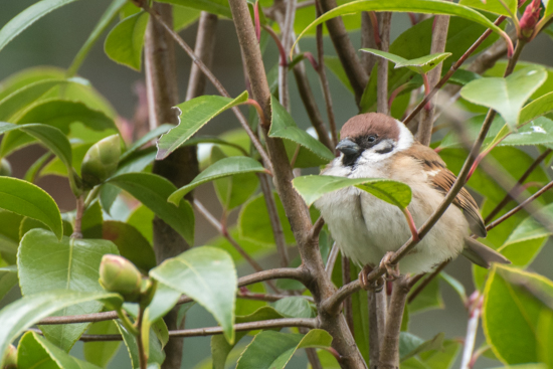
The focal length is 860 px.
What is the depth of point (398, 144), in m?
0.58
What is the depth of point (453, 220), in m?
0.53
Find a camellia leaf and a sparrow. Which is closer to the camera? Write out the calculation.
Camellia leaf: at (61, 274), depth ≈ 43.5 cm
Sparrow: at (385, 219), depth ≈ 50.6 cm
Comparison: 43.5 < 50.6
Closer: camellia leaf
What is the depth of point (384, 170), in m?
0.54
